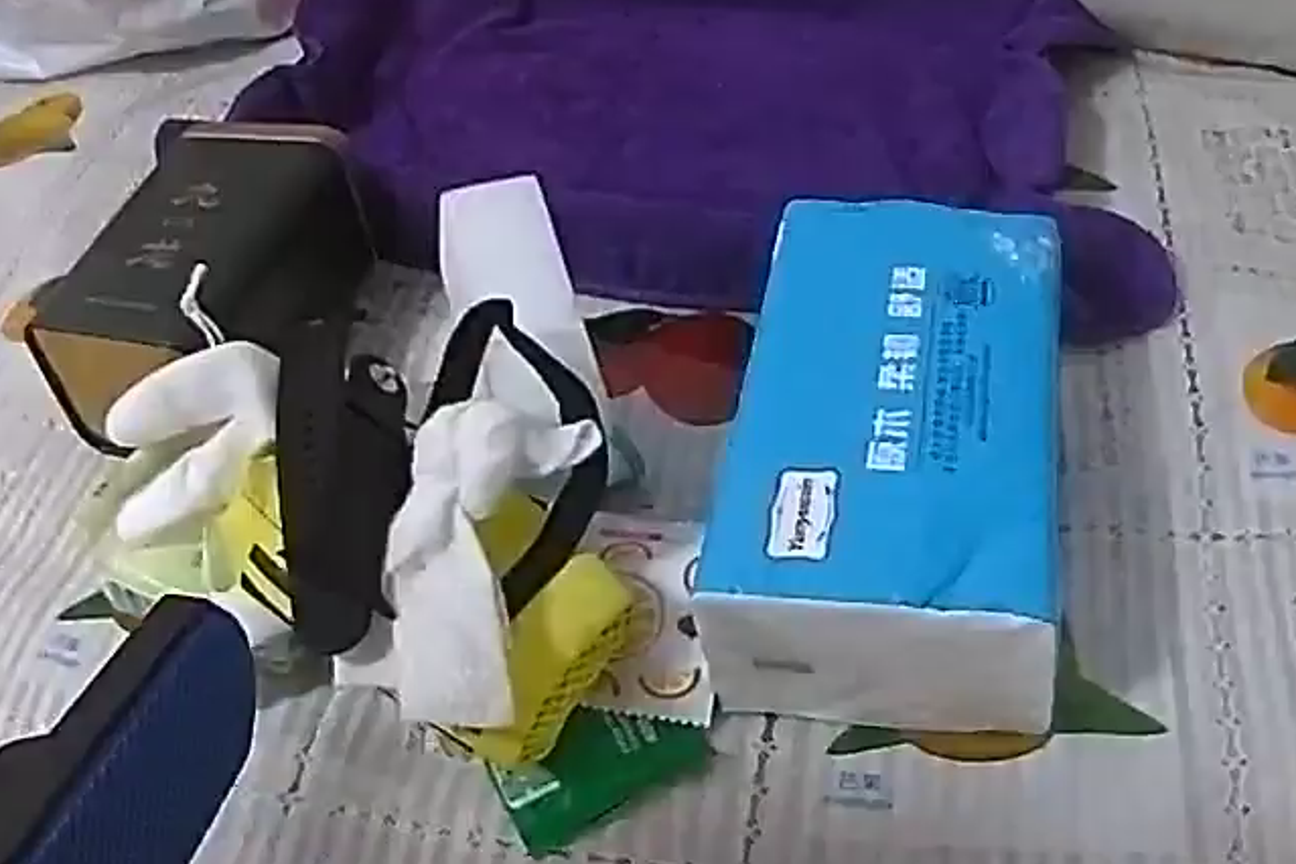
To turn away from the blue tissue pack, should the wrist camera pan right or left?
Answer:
Left.
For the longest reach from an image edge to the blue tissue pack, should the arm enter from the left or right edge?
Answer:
Left.
